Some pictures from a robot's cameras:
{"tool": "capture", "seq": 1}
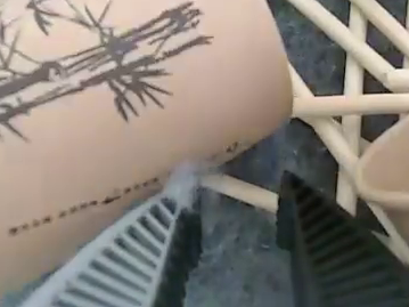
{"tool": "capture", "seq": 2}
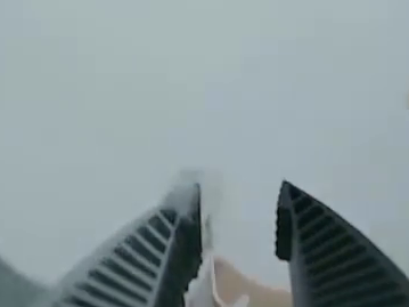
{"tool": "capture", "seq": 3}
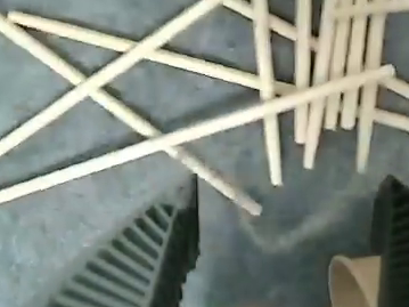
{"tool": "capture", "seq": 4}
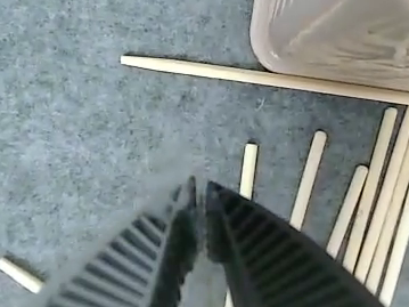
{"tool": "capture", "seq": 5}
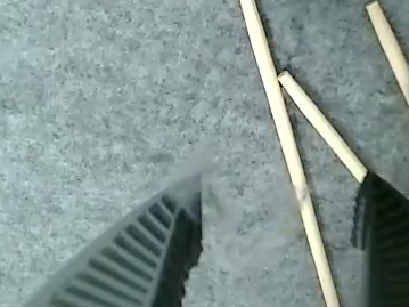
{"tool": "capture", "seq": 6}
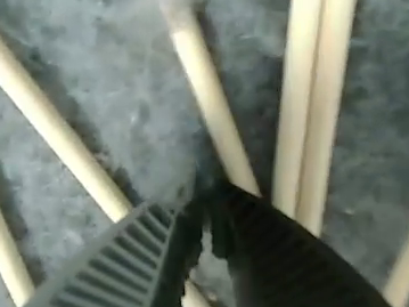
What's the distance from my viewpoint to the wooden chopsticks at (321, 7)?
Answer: 9.5 cm
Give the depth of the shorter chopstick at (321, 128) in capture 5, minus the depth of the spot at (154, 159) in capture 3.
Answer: -3.3 cm
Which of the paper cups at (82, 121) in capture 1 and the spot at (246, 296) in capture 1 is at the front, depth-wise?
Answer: the paper cups at (82, 121) in capture 1
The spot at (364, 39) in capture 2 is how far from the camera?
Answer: 49.3 cm
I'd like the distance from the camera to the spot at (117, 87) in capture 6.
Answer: 11.0 cm
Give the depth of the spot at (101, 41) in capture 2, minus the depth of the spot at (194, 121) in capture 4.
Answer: 23.9 cm
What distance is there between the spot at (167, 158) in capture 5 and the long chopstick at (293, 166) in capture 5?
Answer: 5.0 cm
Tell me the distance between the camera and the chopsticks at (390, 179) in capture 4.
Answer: 23.7 cm
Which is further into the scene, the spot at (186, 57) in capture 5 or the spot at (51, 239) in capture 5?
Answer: the spot at (51, 239) in capture 5
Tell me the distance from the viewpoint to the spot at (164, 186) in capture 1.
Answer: 12.1 cm
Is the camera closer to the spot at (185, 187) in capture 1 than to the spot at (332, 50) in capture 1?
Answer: yes
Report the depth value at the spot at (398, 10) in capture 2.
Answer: 48.8 cm
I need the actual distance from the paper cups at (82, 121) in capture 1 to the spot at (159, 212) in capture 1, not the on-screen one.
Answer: 2.8 cm
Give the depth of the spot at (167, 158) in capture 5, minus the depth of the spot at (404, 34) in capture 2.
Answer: -28.6 cm
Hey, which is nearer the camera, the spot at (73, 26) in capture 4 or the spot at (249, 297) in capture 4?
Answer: the spot at (249, 297) in capture 4
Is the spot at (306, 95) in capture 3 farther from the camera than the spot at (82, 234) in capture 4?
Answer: no
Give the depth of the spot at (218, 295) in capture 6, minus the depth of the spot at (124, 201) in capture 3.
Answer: -9.2 cm
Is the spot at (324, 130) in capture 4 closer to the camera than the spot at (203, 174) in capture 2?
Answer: yes
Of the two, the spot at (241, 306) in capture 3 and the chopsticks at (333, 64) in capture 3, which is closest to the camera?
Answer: the chopsticks at (333, 64) in capture 3
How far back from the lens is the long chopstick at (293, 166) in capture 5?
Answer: 20.2 cm
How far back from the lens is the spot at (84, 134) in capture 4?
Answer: 23.4 cm
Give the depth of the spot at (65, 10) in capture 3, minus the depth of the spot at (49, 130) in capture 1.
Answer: 10.8 cm
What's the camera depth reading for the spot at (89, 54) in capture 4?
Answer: 23.0 cm
